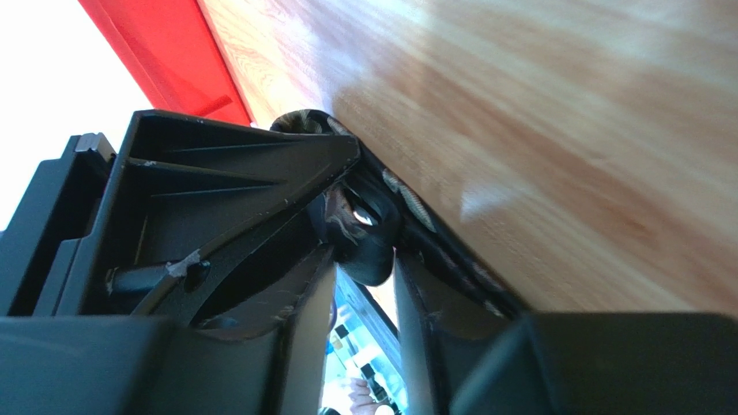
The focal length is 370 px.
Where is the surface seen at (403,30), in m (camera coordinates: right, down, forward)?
(0.009, -0.042, 0.089)

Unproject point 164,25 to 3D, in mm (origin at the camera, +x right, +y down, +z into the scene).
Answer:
(-167, -151, 307)

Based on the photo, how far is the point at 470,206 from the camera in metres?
0.107

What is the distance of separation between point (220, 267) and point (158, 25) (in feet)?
0.935

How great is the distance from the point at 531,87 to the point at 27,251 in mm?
126

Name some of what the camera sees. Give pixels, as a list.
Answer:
- tie (414,206)

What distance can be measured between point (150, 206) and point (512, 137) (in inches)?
4.49

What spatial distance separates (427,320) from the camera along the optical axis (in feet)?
0.235

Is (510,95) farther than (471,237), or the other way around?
(471,237)

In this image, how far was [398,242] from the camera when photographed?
141 mm

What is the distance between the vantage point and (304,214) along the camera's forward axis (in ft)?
0.529

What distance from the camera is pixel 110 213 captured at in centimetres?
10.3

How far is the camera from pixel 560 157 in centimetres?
6.9

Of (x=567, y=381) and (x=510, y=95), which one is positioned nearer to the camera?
(x=567, y=381)

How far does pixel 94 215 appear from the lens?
0.121 m

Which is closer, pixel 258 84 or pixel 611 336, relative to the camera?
pixel 611 336

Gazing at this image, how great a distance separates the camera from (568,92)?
0.060 meters

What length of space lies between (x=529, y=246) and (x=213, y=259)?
0.283ft
